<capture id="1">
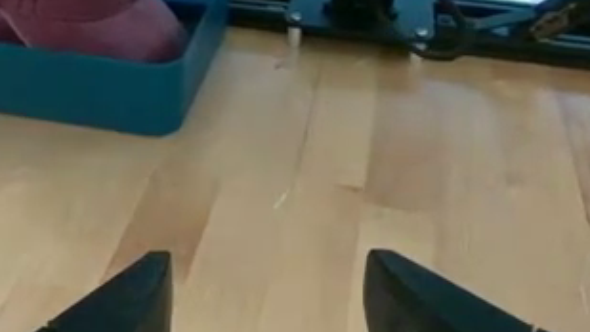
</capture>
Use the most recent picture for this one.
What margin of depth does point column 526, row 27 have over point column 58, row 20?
about 116 millimetres
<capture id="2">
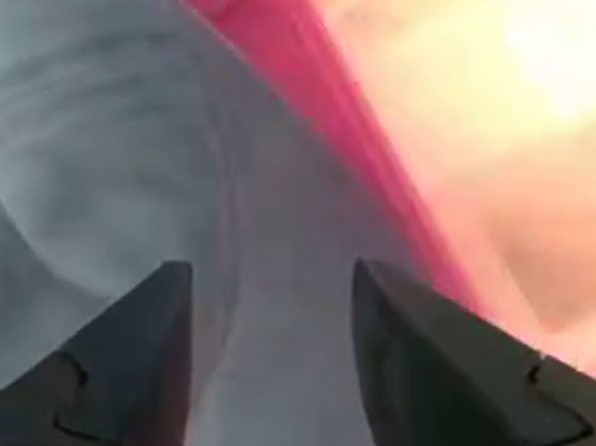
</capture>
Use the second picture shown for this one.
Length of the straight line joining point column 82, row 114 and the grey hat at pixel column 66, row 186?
about 15 millimetres
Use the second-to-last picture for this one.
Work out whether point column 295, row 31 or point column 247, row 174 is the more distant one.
point column 295, row 31
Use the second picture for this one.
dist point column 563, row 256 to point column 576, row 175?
about 22 millimetres
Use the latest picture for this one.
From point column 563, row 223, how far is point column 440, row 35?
about 61 millimetres
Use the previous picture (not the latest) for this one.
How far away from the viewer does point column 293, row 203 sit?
about 405 millimetres
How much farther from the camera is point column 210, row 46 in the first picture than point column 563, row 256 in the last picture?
289 millimetres
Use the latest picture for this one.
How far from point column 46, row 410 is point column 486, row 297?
about 166 millimetres
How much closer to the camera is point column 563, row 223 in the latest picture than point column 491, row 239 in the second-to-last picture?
188 millimetres
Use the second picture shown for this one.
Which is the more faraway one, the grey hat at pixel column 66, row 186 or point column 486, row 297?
point column 486, row 297
